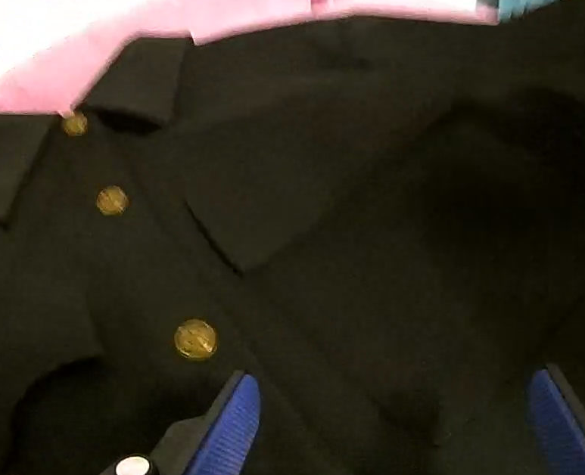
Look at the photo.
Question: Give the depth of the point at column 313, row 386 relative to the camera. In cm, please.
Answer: 13 centimeters

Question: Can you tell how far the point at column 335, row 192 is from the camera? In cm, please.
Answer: 17 centimeters

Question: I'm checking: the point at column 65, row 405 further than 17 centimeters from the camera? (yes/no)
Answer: no

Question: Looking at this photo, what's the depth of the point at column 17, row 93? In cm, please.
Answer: 25 centimeters

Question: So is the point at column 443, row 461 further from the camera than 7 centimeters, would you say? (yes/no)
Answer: yes

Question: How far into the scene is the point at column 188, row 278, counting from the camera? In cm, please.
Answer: 15 centimeters

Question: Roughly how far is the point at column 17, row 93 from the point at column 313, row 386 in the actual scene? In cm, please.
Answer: 26 centimeters

